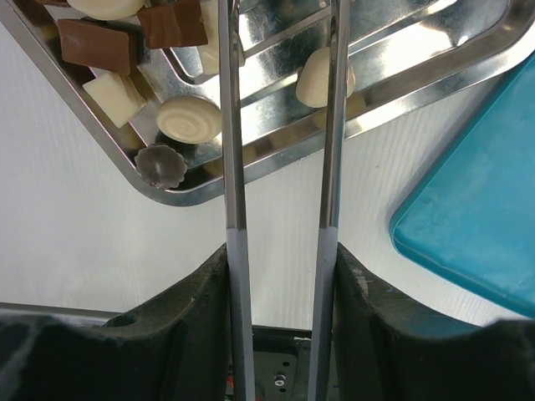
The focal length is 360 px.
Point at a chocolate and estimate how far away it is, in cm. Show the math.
Pixel: (98, 46)
Opposite edges: (61, 38), (136, 54)
Size in the image = √((136 - 61)² + (54 - 38)²) = 77 px
Actual size ≈ 3.7 cm
Depth = focal length × actual size / size in the image = 360 × 3.7 / 77 = 17.3 cm
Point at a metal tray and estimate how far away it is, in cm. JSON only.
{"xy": [430, 45], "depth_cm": 19.2}
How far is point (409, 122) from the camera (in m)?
0.21
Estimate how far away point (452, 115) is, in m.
0.21
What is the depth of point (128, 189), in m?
0.25
